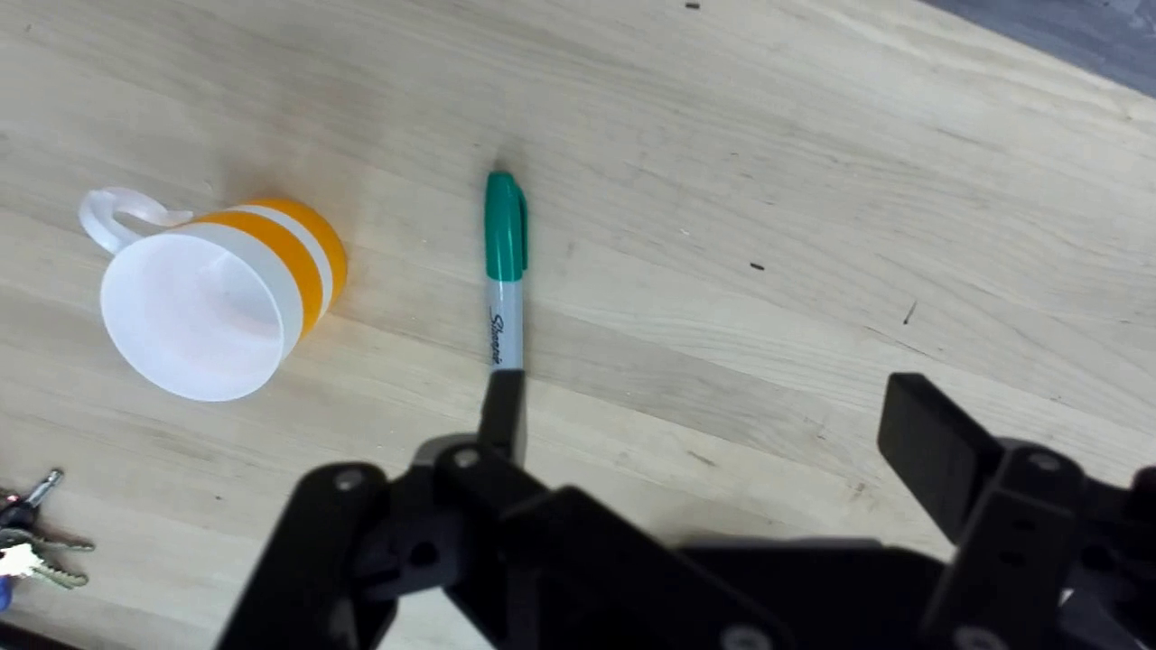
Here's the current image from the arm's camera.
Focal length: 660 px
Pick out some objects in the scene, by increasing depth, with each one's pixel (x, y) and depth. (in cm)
1. green sharpie marker: [506, 218], 31.4 cm
2. white orange striped mug: [208, 307], 32.5 cm
3. metal key: [10, 536], 40.6 cm
4. metal key: [21, 560], 41.0 cm

